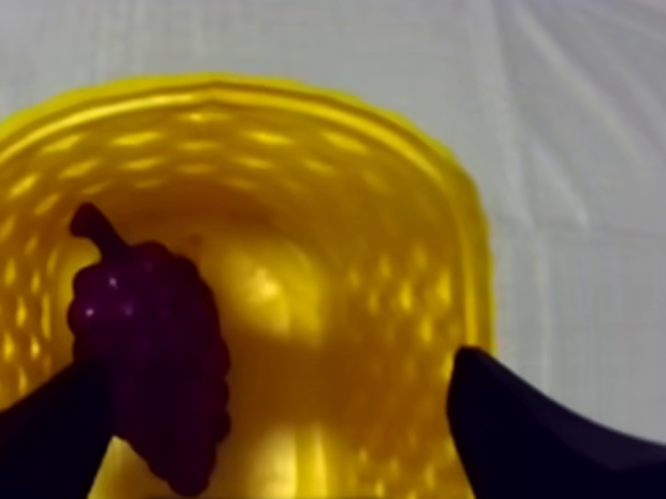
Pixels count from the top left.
[request] I'd like the distance from the camera to the yellow basket at (237,92).
A. 16.4 cm
B. 3.8 cm
C. 1.8 cm
D. 7.9 cm
[reply] A
[request] Looking at this photo, what's the depth of point (125,470)?
A. 21.7 cm
B. 10.2 cm
[reply] A
[request] What's the range from the camera to point (406,200)?
A. 46.0 cm
B. 19.8 cm
C. 70.2 cm
D. 30.2 cm
[reply] B
[request] quick q: point (312,421) farther from cam than point (88,168)?
A. No
B. Yes
[reply] B
[request] How far back from point (382,183) is point (335,453) along the optical axis?
A. 4.2 cm
B. 2.2 cm
[reply] A
[request] Measure point (88,168) to point (312,421), straight line.
A. 8.0 cm
B. 15.3 cm
[reply] B
[request] Distance from the yellow basket at (237,92) to point (382,183)?
A. 6.7 cm
B. 1.7 cm
C. 0.9 cm
D. 3.4 cm
[reply] A
